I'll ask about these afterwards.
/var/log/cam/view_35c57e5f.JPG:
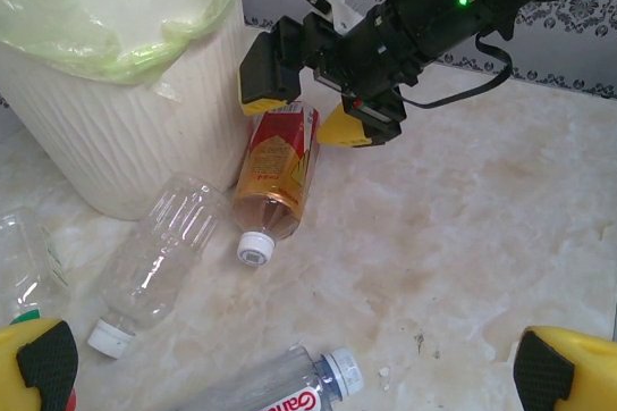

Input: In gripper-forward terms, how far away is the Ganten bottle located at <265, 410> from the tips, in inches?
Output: The along-axis distance from the fingertips to the Ganten bottle located at <265, 410> works out to 4.7 inches.
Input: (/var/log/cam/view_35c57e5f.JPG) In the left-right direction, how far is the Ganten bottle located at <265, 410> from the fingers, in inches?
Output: Relative to the jaws, the side-to-side position of the Ganten bottle located at <265, 410> is 0.7 inches left.
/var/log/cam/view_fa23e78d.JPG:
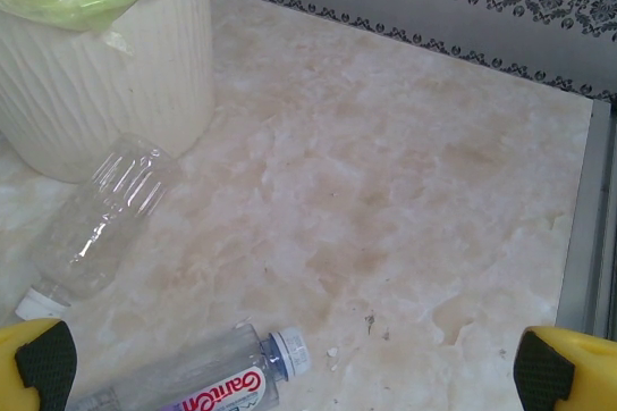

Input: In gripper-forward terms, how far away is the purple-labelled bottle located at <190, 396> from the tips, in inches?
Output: To be level with the purple-labelled bottle located at <190, 396>, the gripper must still advance 4.4 inches.
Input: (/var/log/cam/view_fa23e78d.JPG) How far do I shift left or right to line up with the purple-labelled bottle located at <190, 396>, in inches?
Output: The off-center distance of the purple-labelled bottle located at <190, 396> from the gripper centerline is 2.4 inches left.
